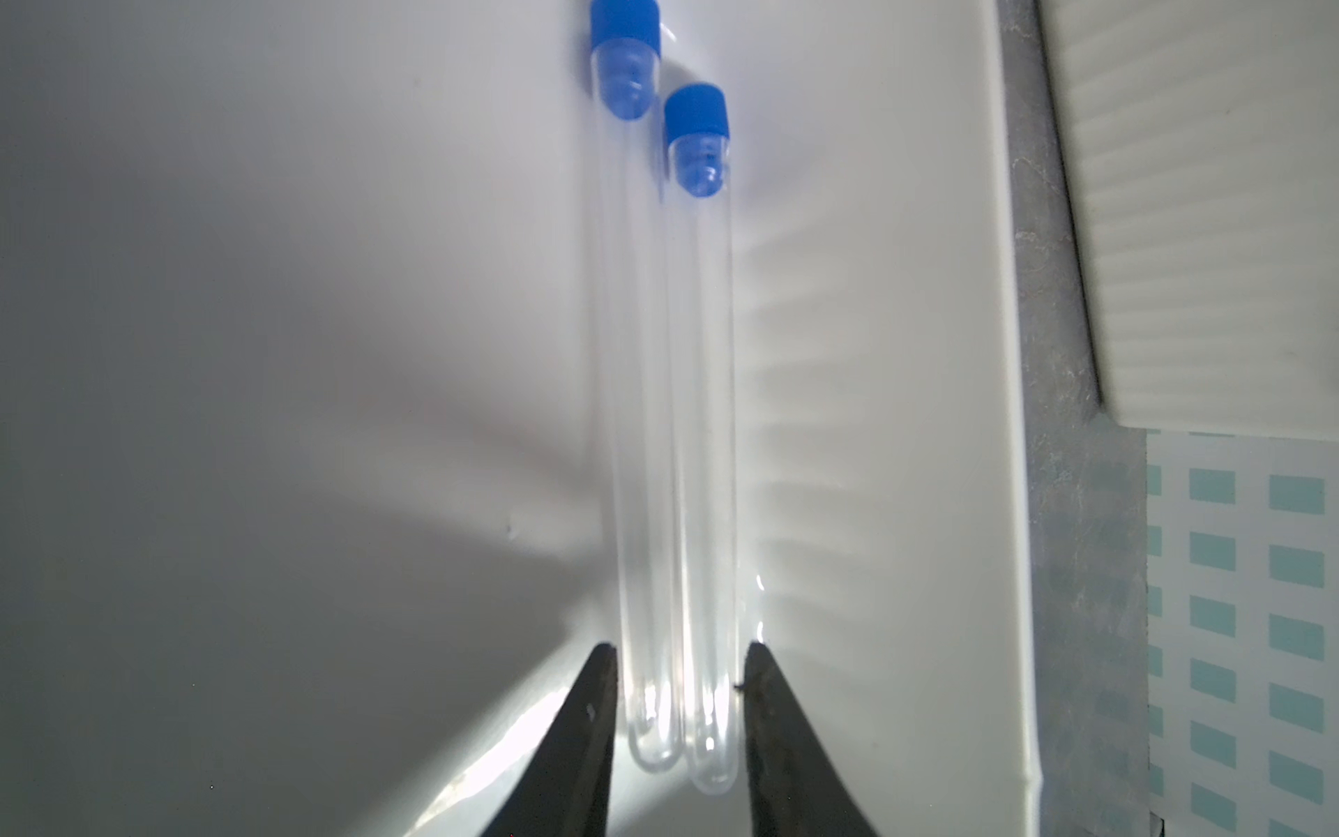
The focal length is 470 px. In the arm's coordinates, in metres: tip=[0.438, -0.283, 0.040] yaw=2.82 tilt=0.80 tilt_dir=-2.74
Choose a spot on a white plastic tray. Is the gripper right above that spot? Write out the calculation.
White plastic tray: at (906, 362)
Spot straight below the gripper: (622, 634)
Error right in the picture: about 0.045 m
Error up in the picture: about 0.059 m
Picture right, in the arm's axes = (cos(yaw), sin(yaw)) = (cos(2.82), sin(2.82)) = (-0.949, 0.316)
Picture up, in the arm's axes = (-sin(yaw), cos(yaw)) = (-0.316, -0.949)
Move = error right * picture right + error up * picture up = 0.045 * (-0.949, 0.316) + 0.059 * (-0.316, -0.949) = (-0.061, -0.042) m
Goal = tip + move = (0.438, -0.283) + (-0.061, -0.042) = (0.377, -0.325) m
Distance to move = sqrt((-0.061)^2 + (-0.042)^2) = 0.074 m
Lined up (within 0.02 m)? 0.074 >= 0.02, so no
